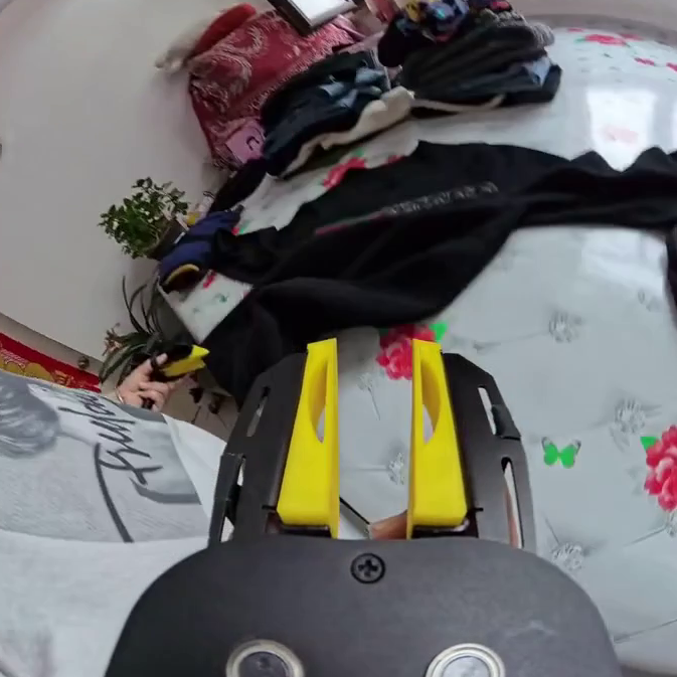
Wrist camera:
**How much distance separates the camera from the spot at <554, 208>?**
30.3 cm

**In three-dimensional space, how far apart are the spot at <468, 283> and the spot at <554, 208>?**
17.9 cm

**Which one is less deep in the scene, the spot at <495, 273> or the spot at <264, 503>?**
The spot at <264, 503>

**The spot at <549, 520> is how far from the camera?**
18.3 cm

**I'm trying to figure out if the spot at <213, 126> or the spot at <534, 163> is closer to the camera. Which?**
The spot at <534, 163>

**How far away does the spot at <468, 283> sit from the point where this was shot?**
34.6 cm

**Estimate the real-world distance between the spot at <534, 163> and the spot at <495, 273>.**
24.2 cm

